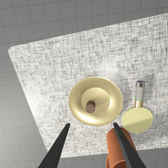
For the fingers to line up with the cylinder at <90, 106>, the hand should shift 0.3 centimetres left.
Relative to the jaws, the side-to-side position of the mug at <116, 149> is 5.9 centimetres right.
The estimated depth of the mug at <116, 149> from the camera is 22.6 centimetres.
